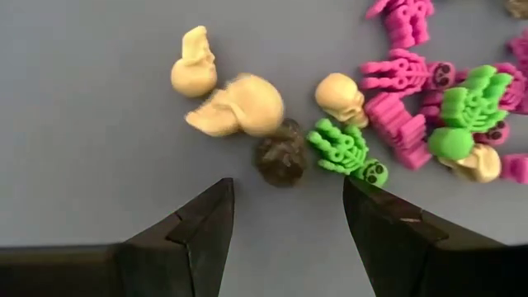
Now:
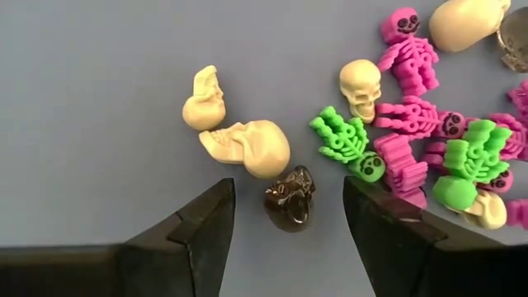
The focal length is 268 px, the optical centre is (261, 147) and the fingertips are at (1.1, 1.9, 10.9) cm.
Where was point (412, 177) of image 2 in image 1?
[410, 134]
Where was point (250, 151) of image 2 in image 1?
[241, 112]
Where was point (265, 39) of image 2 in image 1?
out of view
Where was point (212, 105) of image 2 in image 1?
[202, 69]
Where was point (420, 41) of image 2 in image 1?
out of view
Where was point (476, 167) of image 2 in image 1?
[474, 116]
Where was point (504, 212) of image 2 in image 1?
[498, 164]
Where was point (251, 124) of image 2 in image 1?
[238, 82]
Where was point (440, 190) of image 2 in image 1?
[436, 140]
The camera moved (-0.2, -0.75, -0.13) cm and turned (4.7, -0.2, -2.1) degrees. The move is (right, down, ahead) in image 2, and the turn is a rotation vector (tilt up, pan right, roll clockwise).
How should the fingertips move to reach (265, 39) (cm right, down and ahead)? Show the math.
Same point in image 1: out of view, so can't triangulate
Depth by eye: about 10.9 cm
Right of the camera = (x - centre x) * depth / focal length = (265 - 261) * 10.9 / 268 = 0.2 cm
Down from the camera = (y - centre y) * depth / focal length = (39 - 147) * 10.9 / 268 = -4.4 cm
From the fingertips = (right, down, depth) - fingertips = (0.2, -4.4, 10.9) - (1.1, 1.9, 10.9) = (-0.9, -6.3, 0.0) cm
Between the fingers? no
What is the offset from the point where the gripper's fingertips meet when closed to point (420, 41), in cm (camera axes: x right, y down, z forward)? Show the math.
Same point in image 1: out of view, so can't triangulate
Depth by eye: about 10.5 cm
Right of the camera = (x - centre x) * depth / focal length = (420 - 261) * 10.5 / 268 = 6.2 cm
Down from the camera = (y - centre y) * depth / focal length = (41 - 147) * 10.5 / 268 = -4.2 cm
From the fingertips = (right, down, depth) - fingertips = (6.2, -4.2, 10.5) - (1.1, 1.9, 10.9) = (5.1, -6.1, -0.4) cm
Between the fingers? no
